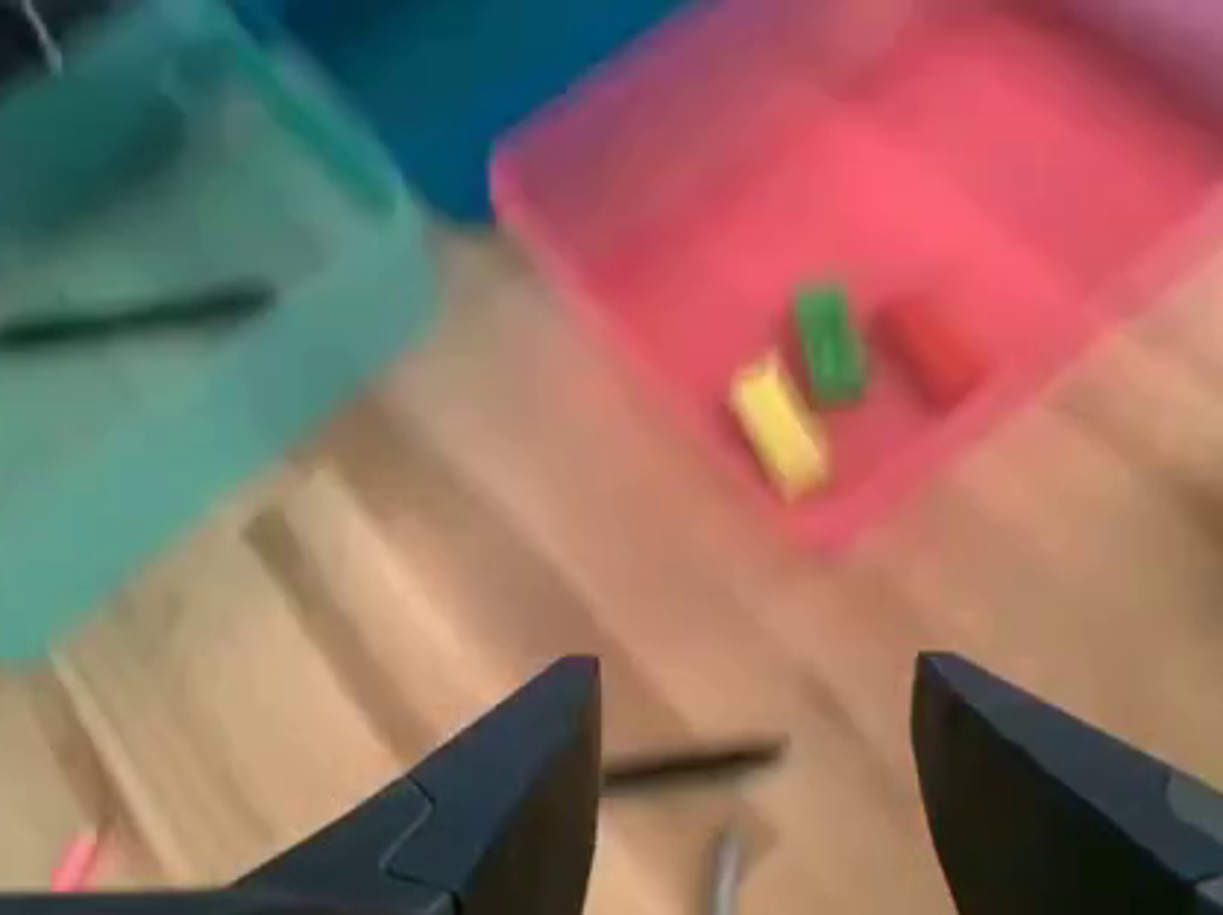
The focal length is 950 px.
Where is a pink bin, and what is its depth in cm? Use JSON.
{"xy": [983, 156], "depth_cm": 39.8}
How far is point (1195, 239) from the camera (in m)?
0.322
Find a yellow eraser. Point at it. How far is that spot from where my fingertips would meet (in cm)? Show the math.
Where the fingertips would meet: at (771, 692), depth ≈ 10.9 cm
Yellow eraser: at (766, 406), depth ≈ 36.2 cm
Ahead = object depth − fingertip depth = 36.2 − 10.9 = 25.3 cm
Right of the fingertips ≈ 2.3 cm
Down from the fingertips ≈ -6.6 cm
Straight-line distance = √(ahead² + right² + down²) = √(25.3² + 2.3² + (-6.6)²) = 26.2 cm
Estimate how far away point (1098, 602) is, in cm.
32.8
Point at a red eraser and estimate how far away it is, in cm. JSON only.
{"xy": [925, 341], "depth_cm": 36.3}
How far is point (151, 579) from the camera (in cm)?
38.3
